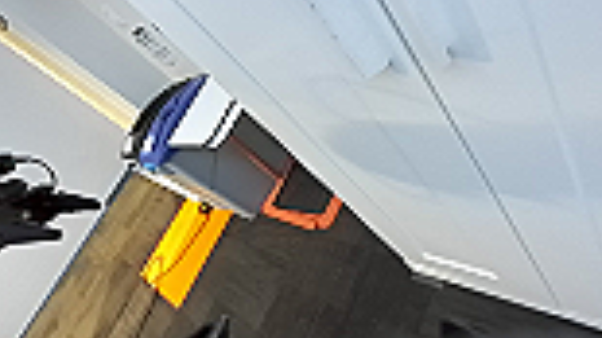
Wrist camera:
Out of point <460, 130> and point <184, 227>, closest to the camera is point <460, 130>.
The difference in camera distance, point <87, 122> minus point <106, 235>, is -3.5 feet.
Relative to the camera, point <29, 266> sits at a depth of 5.9 feet.
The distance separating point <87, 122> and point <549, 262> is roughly 7.3 feet.
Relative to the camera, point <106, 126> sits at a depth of 6.7 feet.
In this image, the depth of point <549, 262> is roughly 2.1 feet.
